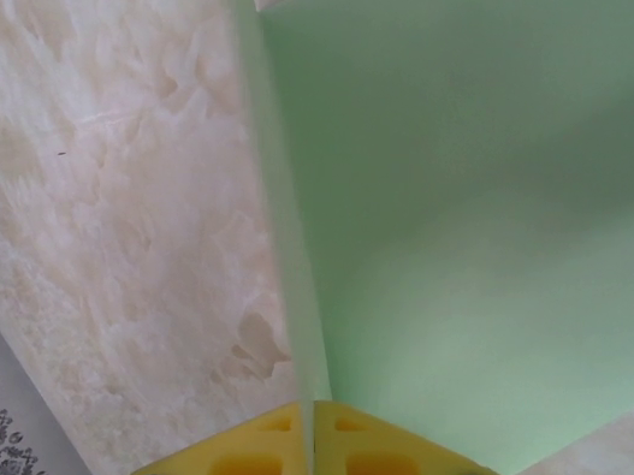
**Question:** does the spot at 130,366 sit closer to the lens than the spot at 618,78 does
Yes or no?
**Answer:** no

**Question:** does the spot at 45,81 sit closer to the lens than the spot at 469,446 does
Yes or no?
**Answer:** no

**Question:** does the spot at 609,238 sit closer to the lens than the spot at 462,399 does
Yes or no?
**Answer:** yes

**Question:** For this image, is the spot at 487,81 less than 4 cm away from the camera? Yes or no?
**Answer:** no

**Question:** Give the 3D distance separating the spot at 469,446 and the spot at 45,81. Reply in plain English.
**Answer:** Going straight from the spot at 469,446 to the spot at 45,81 covers 25.0 cm.

**Question:** Tell me how far it is between the spot at 487,81 and the spot at 618,78. Reply in plain English.
**Answer:** As the crow flies, the spot at 487,81 to the spot at 618,78 is 2.4 cm.

